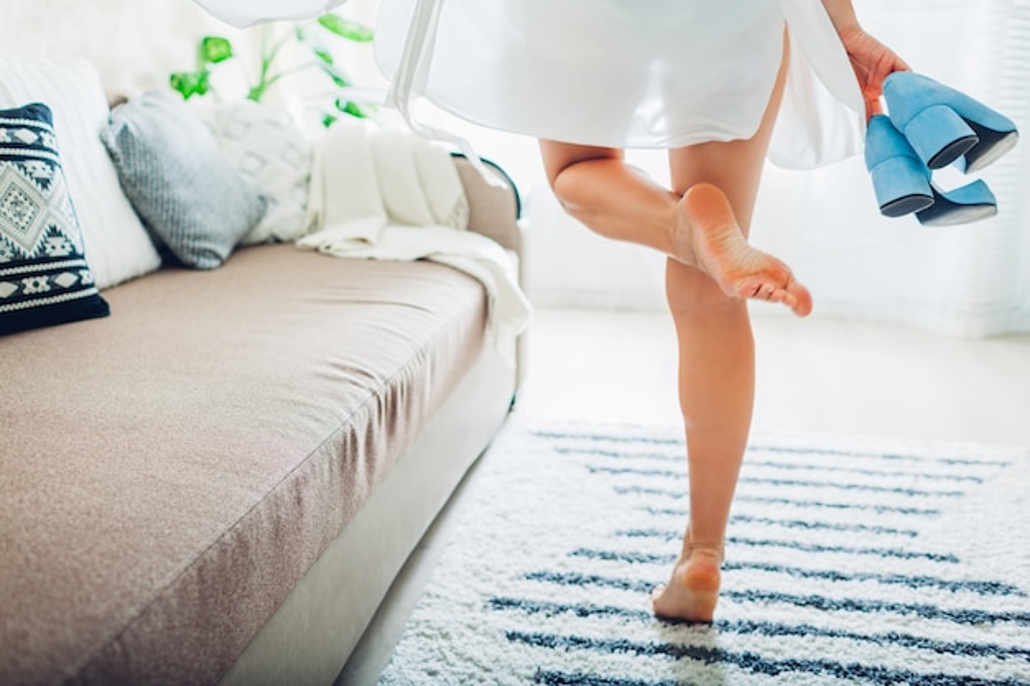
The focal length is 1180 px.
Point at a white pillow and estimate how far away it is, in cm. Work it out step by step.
Pixel: (265, 163)
Edges: (239, 101), (298, 236)
Size in pixels = √((298 − 239)² + (236 − 101)²) = 147 px
Real size ≈ 29.0 cm
Depth = focal length × real size ÷ size in pixels = 1180 × 29.0 ÷ 147 = 232.8 cm
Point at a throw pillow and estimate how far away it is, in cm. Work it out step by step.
Pixel: (180, 180)
Edges: (127, 102), (231, 252)
Size in pixels = √((231 − 127)² + (252 − 102)²) = 183 px
Real size ≈ 31.5 cm
Depth = focal length × real size ÷ size in pixels = 1180 × 31.5 ÷ 183 = 203.1 cm
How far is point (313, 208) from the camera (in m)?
2.315
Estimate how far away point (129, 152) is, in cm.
197.4
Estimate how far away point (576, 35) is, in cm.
138.8
